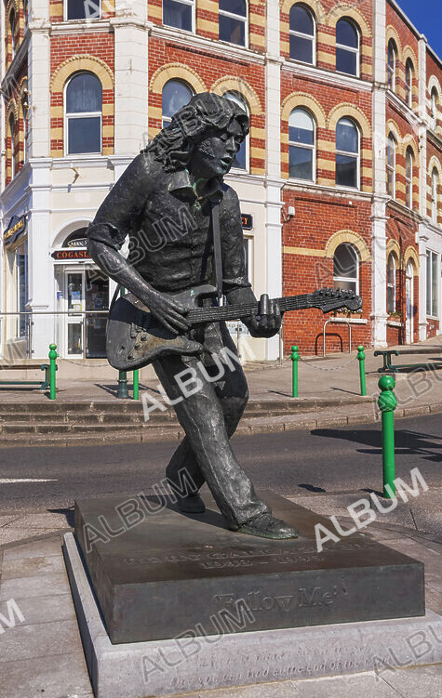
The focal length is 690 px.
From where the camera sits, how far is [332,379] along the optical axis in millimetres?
16284

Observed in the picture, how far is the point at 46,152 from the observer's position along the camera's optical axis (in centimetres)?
1866

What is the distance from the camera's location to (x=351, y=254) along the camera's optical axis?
73.8 feet

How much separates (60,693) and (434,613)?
1678mm

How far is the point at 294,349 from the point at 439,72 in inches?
880

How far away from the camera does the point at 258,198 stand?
20.3 m

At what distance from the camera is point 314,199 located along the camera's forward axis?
21.5 metres

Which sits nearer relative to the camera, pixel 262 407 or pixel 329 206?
pixel 262 407

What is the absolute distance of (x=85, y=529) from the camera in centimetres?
370

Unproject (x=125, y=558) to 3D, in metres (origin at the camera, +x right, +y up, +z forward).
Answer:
(-0.44, -0.97, 3.12)

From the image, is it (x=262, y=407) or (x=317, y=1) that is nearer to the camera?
(x=262, y=407)

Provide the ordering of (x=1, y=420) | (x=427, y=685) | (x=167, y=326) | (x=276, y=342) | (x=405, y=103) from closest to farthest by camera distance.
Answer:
(x=427, y=685), (x=167, y=326), (x=1, y=420), (x=276, y=342), (x=405, y=103)

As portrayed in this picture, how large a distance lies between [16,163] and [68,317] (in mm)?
6661

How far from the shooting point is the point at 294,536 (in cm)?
345

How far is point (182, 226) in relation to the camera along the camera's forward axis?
381cm

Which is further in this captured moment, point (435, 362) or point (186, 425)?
point (435, 362)

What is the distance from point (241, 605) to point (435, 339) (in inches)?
1044

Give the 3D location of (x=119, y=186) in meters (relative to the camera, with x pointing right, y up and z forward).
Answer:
(-0.57, 0.91, 3.88)

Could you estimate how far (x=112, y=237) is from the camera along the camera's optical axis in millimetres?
3905

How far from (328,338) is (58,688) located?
19242 mm

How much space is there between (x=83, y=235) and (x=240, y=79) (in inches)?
258

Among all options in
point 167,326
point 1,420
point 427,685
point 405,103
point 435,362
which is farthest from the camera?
point 405,103

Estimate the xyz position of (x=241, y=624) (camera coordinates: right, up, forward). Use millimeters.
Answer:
(87, -1173, 2876)
